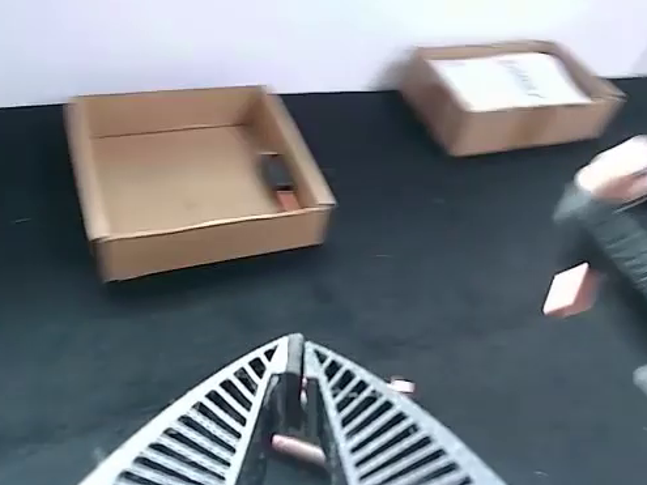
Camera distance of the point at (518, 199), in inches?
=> 20.8 in.
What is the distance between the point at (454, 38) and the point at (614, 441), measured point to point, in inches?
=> 15.7 in.
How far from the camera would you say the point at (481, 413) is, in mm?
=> 373 mm.
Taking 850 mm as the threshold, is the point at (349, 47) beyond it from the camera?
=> No.
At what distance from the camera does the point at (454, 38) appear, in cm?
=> 59.0 cm.
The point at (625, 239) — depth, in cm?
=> 18.5 cm.
